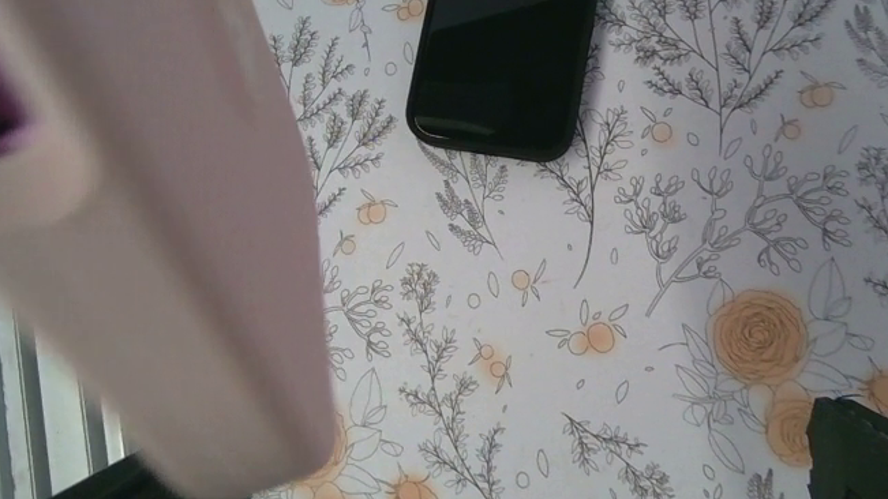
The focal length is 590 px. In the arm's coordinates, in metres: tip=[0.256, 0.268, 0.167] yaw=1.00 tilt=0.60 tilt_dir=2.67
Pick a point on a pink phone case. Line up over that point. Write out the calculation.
Pink phone case: pixel (127, 206)
Going straight down, the gripper lands at: (565, 365)
Gap right in the picture ≈ -0.015 m
Gap up in the picture ≈ 0.025 m
Picture right, in the arm's axes = (cos(yaw), sin(yaw)) = (cos(1.00), sin(1.00)) = (0.540, 0.841)
Picture up, in the arm's axes = (-sin(yaw), cos(yaw)) = (-0.841, 0.540)
Move = gap right * picture right + gap up * picture up = -0.015 * (0.540, 0.841) + 0.025 * (-0.841, 0.540) = (-0.029, 0.001) m
Goal = tip + move = (0.256, 0.268) + (-0.029, 0.001) = (0.227, 0.269) m
Length of the move = sqrt((-0.029)^2 + 0.001^2) = 0.029 m
Lined up before moving (within 0.02 m)? 0.029 >= 0.02, so no
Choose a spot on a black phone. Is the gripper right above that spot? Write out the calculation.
Black phone: pixel (509, 18)
Going straight down, the gripper lands at: (565, 365)
Gap right in the picture ≈ -0.021 m
Gap up in the picture ≈ 0.154 m
Picture right, in the arm's axes = (cos(yaw), sin(yaw)) = (cos(1.00), sin(1.00)) = (0.540, 0.841)
Picture up, in the arm's axes = (-sin(yaw), cos(yaw)) = (-0.841, 0.540)
Move = gap right * picture right + gap up * picture up = -0.021 * (0.540, 0.841) + 0.154 * (-0.841, 0.540) = (-0.141, 0.065) m
Goal = tip + move = (0.256, 0.268) + (-0.141, 0.065) = (0.115, 0.333) m
Length of the move = sqrt((-0.141)^2 + 0.065^2) = 0.155 m
Lined up (within 0.02 m)? 0.155 >= 0.02, so no
